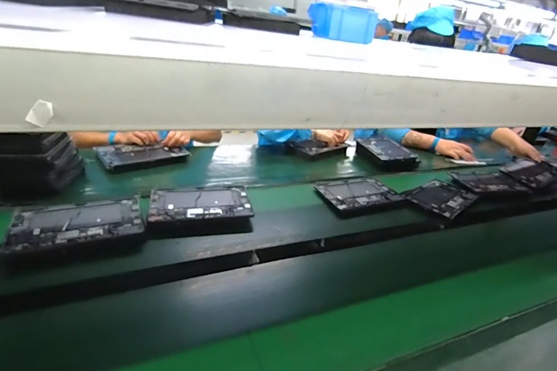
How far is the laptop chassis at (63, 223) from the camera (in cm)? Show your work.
Edges: (5, 236), (141, 216)
Physical span ≈ 32.3 cm
Span in pixels = √((141 − 5)² + (236 − 216)²) = 137 px
Focal length ≈ 340 px
Distance from the camera = focal length × physical span / span in pixels = 340 × 32.3 / 137 = 80.2 cm
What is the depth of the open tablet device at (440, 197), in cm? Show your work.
Edges: (403, 194), (478, 197)
Physical span ≈ 25.6 cm
Span in pixels = √((478 − 403)² + (197 − 194)²) = 75 px
Distance from the camera = focal length × physical span / span in pixels = 340 × 25.6 / 75 = 116.1 cm
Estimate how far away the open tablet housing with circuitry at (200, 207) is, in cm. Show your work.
Edges: (148, 208), (250, 203)
Physical span ≈ 27.8 cm
Span in pixels = √((250 − 148)² + (208 − 203)²) = 102 px
Distance from the camera = focal length × physical span / span in pixels = 340 × 27.8 / 102 = 92.7 cm
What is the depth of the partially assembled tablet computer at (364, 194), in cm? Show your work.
Edges: (314, 185), (404, 199)
Physical span ≈ 29.8 cm
Span in pixels = √((404 − 314)² + (199 − 185)²) = 91 px
Distance from the camera = focal length × physical span / span in pixels = 340 × 29.8 / 91 = 111.3 cm
